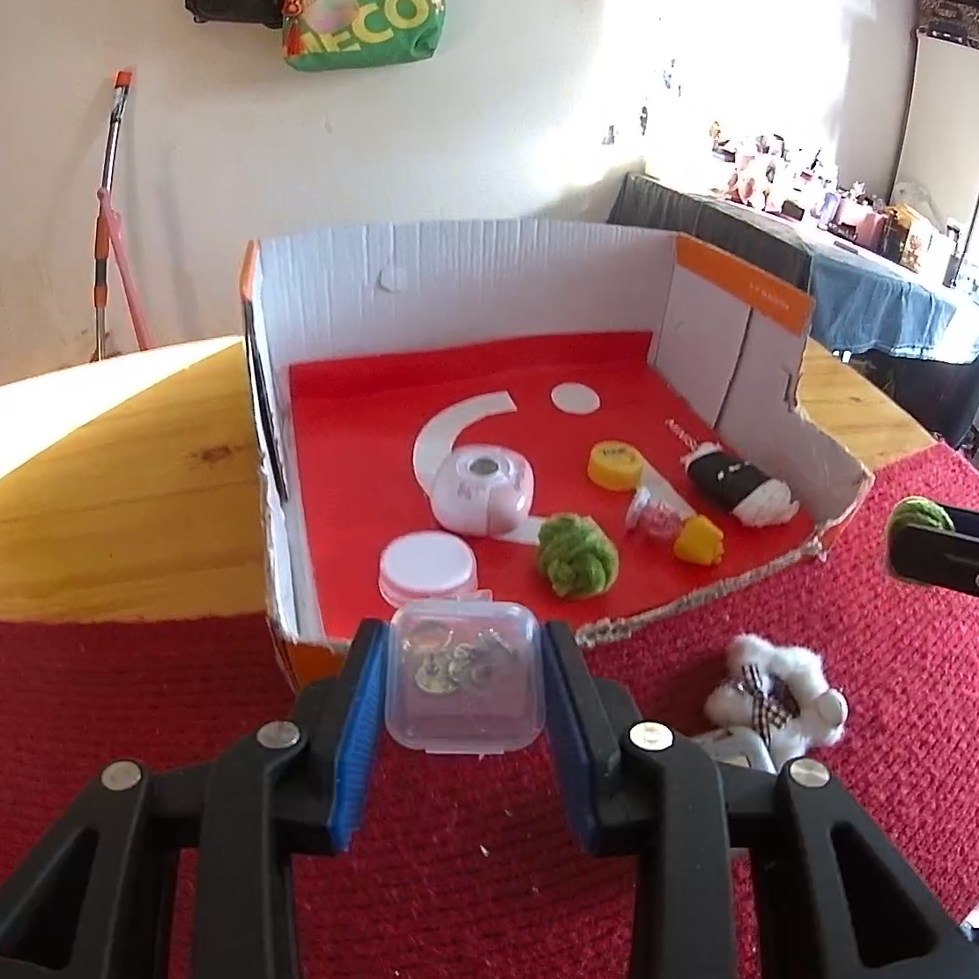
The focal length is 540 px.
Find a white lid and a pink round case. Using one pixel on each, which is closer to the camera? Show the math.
White lid: pixel (426, 573), depth ≈ 20.9 cm
Pink round case: pixel (484, 492), depth ≈ 23.4 cm
Depths: 20.9 < 23.4
Closer: white lid
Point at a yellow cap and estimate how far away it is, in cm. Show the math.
Location: (615, 465)
Opposite edges: (587, 457), (641, 474)
Size in the image = √((641 - 587)² + (474 - 457)²) = 57 px
True size ≈ 3.0 cm
Depth = focal length · true size / size in the image = 540 · 3.0 / 57 = 28.4 cm
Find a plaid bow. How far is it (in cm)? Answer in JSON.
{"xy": [775, 694], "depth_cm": 17.5}
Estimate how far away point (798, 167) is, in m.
1.050
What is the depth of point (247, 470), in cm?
28.5
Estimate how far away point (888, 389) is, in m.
1.414
